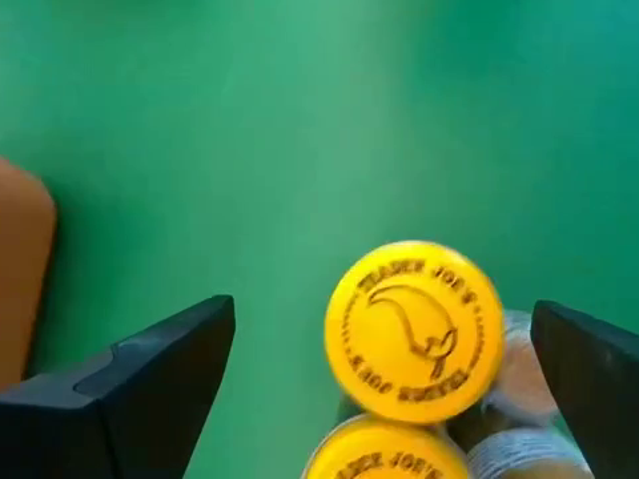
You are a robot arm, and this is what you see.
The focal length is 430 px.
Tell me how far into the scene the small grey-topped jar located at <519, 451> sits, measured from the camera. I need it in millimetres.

The small grey-topped jar located at <519, 451> sits about 143mm away.

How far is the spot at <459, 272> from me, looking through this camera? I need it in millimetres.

The spot at <459, 272> sits about 117mm away.

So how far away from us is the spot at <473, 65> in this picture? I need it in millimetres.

Close to 224mm.

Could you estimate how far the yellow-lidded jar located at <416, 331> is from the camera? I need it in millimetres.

Estimated at 117mm.

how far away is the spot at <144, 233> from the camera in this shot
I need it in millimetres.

243mm from the camera.

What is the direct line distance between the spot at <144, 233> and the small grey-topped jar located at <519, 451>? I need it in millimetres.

My estimate is 208mm.

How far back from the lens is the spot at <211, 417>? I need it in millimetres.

I'd say 226mm.

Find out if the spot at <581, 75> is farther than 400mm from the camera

nope

